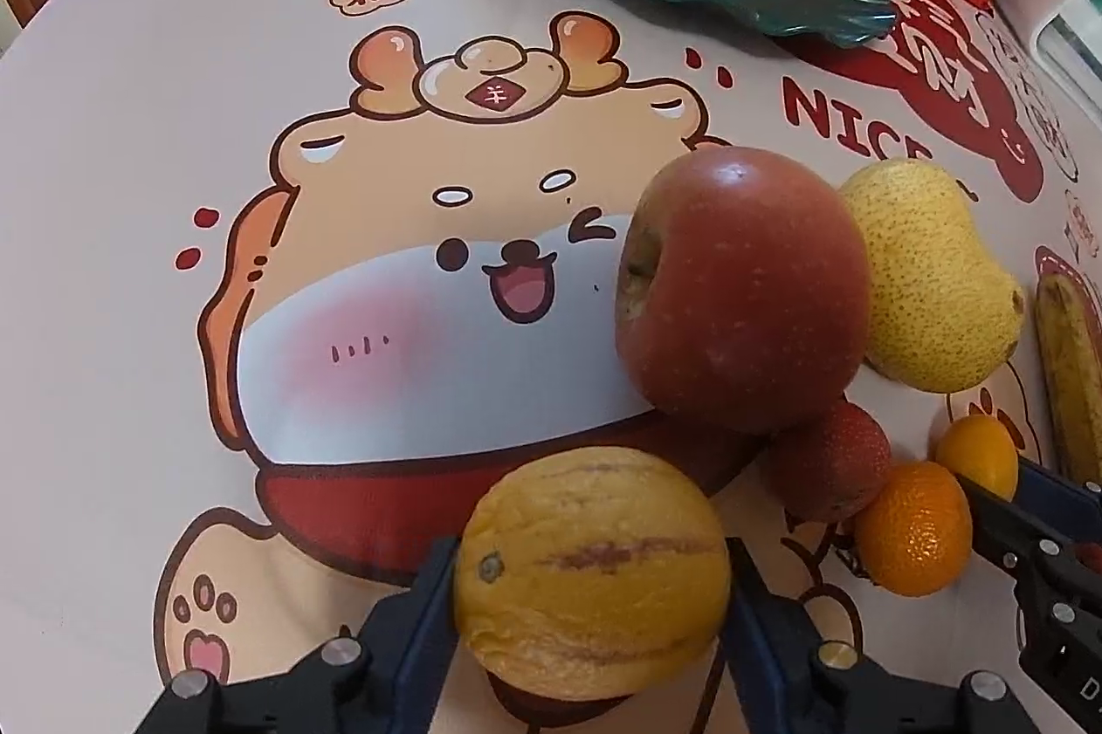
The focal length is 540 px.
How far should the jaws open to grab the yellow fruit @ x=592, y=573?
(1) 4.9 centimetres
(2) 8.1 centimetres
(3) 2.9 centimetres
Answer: 1
